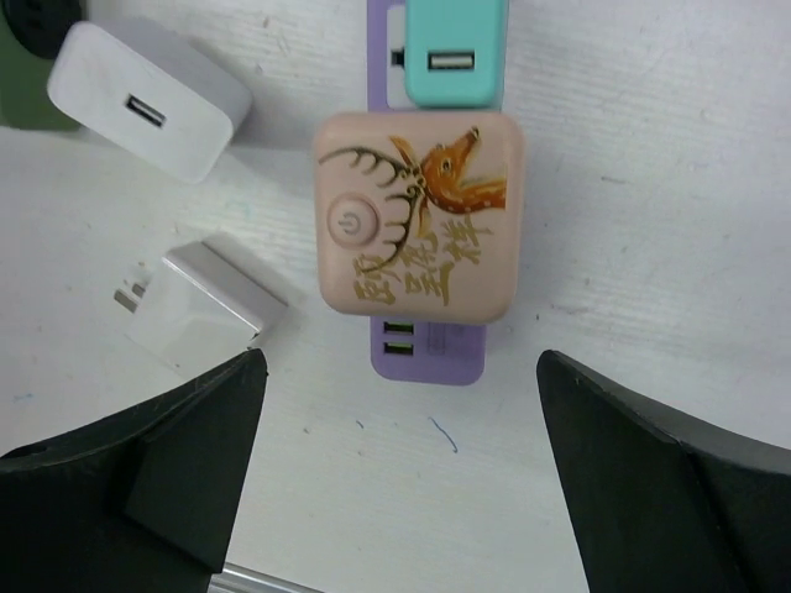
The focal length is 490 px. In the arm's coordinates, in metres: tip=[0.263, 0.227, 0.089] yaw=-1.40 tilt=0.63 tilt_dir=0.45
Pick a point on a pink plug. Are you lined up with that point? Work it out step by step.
Pink plug: at (418, 216)
Going straight down, the gripper lands at: (426, 315)
Gap right in the picture ~ 0.007 m
Gap up in the picture ~ 0.046 m
Picture right, in the arm's axes = (cos(yaw), sin(yaw)) = (cos(-1.40), sin(-1.40)) = (0.170, -0.985)
Picture up, in the arm's axes = (-sin(yaw), cos(yaw)) = (0.985, 0.170)
Move = gap right * picture right + gap up * picture up = 0.007 * (0.170, -0.985) + 0.046 * (0.985, 0.170) = (0.046, 0.001) m
Target = tip + move = (0.263, 0.227) + (0.046, 0.001) = (0.309, 0.228) m
Distance to move = sqrt(0.046**2 + 0.001**2) = 0.046 m
Lined up (within 0.02 m)? 0.046 >= 0.02, so no
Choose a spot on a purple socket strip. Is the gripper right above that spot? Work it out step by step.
Purple socket strip: at (427, 352)
Going straight down, the gripper lands at: (426, 315)
Gap right in the picture ~ 0.000 m
Gap up in the picture ~ -0.015 m
Picture right, in the arm's axes = (cos(yaw), sin(yaw)) = (cos(-1.40), sin(-1.40)) = (0.170, -0.985)
Picture up, in the arm's axes = (-sin(yaw), cos(yaw)) = (0.985, 0.170)
Move = gap right * picture right + gap up * picture up = 0.000 * (0.170, -0.985) + (-0.015) * (0.985, 0.170) = (-0.015, -0.003) m
Target = tip + move = (0.263, 0.227) + (-0.015, -0.003) = (0.248, 0.224) m
Distance to move = sqrt((-0.015)**2 + (-0.003)**2) = 0.015 m
Lined up (within 0.02 m)? 0.015 < 0.02, so yes
